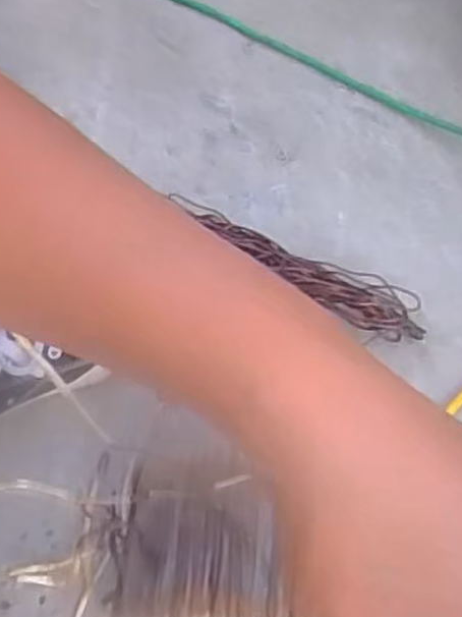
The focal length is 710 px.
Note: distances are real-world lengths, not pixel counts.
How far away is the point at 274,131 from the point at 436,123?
0.168 metres

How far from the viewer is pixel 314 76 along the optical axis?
752 millimetres

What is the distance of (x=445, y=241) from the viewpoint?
0.663 meters

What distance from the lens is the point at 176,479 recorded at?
0.435m

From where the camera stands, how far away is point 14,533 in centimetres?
57.2

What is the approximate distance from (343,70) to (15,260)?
0.614 m

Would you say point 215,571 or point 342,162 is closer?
point 215,571

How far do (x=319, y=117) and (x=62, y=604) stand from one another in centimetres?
50.6

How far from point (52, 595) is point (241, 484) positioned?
23.1cm

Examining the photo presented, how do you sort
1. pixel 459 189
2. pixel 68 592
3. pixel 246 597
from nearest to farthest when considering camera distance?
pixel 246 597
pixel 68 592
pixel 459 189

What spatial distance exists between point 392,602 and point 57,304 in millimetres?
127

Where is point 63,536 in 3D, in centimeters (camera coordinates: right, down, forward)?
(-13.1, 17.6, 57.4)

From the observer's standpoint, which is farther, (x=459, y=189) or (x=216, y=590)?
(x=459, y=189)

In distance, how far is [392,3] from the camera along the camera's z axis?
2.570ft

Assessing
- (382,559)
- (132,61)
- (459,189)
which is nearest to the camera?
(382,559)

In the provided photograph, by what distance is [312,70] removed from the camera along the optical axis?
2.476ft

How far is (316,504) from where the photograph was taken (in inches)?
7.13

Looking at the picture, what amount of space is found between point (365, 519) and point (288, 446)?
25mm

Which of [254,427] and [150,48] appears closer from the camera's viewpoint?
[254,427]

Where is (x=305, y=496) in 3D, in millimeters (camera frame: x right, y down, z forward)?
(19, 46, 183)

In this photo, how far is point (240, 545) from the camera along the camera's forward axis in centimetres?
40.7

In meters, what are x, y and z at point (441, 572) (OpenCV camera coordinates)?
(0.047, 0.059, 0.166)

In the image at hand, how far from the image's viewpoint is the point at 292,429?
0.185m
